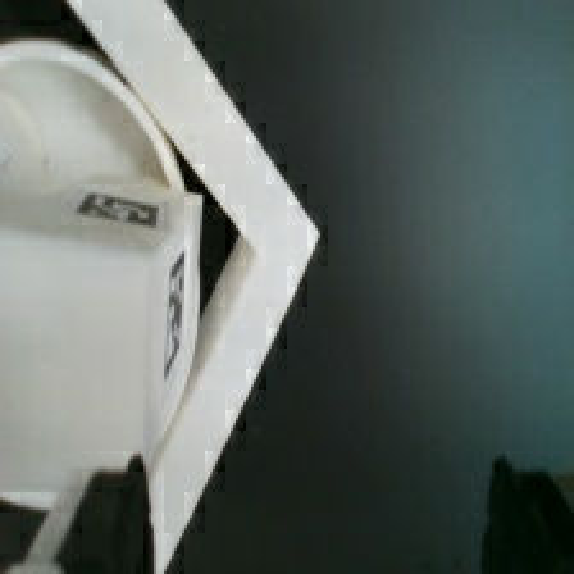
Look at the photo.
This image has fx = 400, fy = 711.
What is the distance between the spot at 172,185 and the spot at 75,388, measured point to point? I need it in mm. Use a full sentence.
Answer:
The real-world distance between the spot at 172,185 and the spot at 75,388 is approximately 71 millimetres.
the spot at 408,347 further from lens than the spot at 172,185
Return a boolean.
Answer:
true
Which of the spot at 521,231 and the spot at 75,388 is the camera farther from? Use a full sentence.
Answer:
Of the spot at 521,231 and the spot at 75,388, the one with the larger depth is the spot at 521,231.
